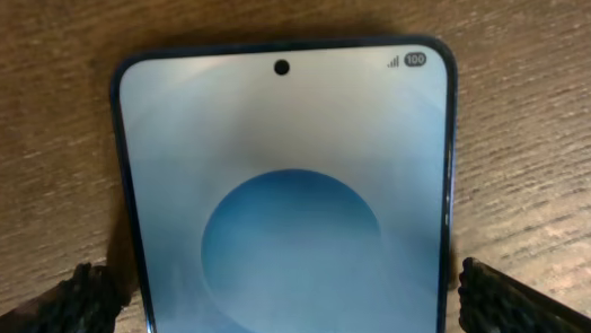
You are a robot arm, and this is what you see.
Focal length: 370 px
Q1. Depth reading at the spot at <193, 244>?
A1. roughly 8.6 cm

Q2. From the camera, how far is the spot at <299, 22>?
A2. roughly 8.2 cm

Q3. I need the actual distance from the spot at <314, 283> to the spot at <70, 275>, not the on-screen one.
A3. roughly 6.5 cm

